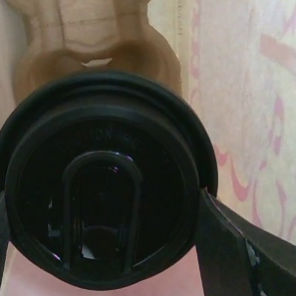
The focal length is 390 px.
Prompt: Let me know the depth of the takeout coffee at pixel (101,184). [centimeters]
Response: 14.1cm.

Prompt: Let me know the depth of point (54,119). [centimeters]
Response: 13.1cm.

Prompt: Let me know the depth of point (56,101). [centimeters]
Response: 13.9cm.

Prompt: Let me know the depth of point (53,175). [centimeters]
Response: 13.9cm.

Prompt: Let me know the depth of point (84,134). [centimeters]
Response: 13.6cm.

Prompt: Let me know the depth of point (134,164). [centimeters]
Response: 13.9cm.

